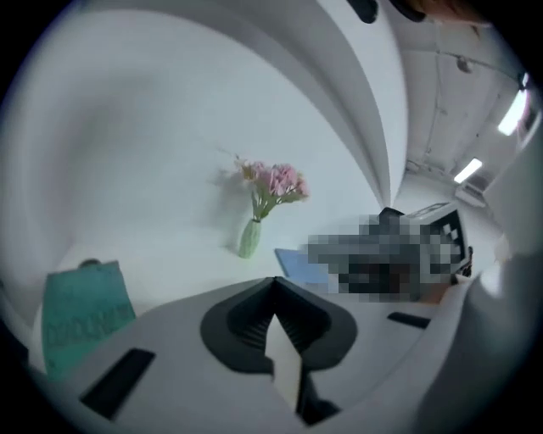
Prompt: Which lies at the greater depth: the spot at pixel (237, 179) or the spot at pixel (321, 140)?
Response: I think the spot at pixel (321, 140).

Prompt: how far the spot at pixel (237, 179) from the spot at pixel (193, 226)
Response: Around 17.6 centimeters, point to point.

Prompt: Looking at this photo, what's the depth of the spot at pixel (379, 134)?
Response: 49.5 centimeters or so.

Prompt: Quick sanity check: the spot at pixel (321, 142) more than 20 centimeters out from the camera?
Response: yes

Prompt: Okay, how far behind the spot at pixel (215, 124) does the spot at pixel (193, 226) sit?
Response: 7.5 centimeters more distance.

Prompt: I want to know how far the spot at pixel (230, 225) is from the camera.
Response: It's roughly 38.0 centimeters from the lens.

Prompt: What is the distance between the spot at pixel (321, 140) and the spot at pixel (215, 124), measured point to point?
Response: Around 39.9 centimeters.

